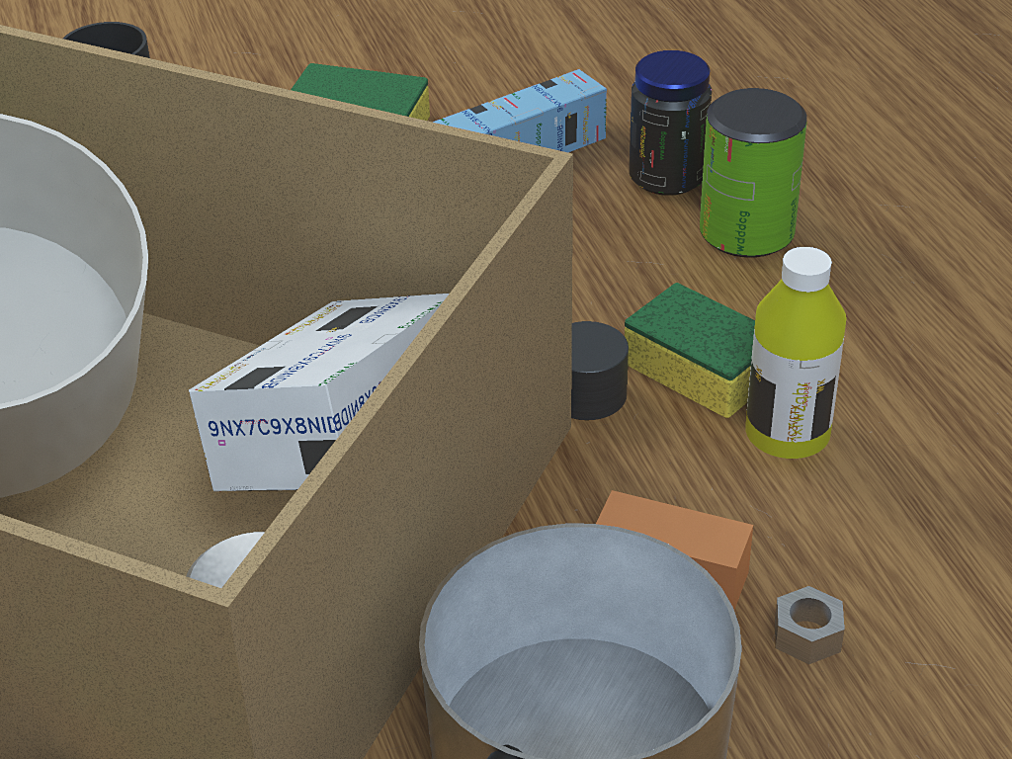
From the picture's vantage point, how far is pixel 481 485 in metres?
1.052

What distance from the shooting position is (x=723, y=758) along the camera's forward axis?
36.99 inches

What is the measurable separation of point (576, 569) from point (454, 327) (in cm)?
16.6

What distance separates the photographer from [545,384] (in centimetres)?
111.6

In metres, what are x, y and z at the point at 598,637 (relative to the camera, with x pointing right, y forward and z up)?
(0.055, 1.039, -0.154)

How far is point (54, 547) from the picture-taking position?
2.642 ft

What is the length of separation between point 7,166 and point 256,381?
0.216 metres

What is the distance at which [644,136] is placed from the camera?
4.509 ft

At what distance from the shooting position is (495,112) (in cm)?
141.5

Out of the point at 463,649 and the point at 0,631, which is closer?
the point at 0,631

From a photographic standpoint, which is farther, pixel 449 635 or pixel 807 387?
pixel 807 387

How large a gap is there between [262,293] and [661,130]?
0.348 m

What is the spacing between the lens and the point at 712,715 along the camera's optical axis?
2.891 ft

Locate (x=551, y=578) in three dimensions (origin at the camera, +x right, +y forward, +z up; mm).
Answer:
(27, 1009, -115)

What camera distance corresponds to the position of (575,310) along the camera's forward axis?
1.293 meters

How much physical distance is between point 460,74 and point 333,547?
780 mm

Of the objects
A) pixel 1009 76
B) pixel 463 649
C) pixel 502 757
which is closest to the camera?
pixel 502 757

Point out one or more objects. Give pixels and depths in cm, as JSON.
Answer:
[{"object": "cylinder", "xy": [598, 371], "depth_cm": 117.1}, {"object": "box", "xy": [301, 390], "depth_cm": 97.7}]
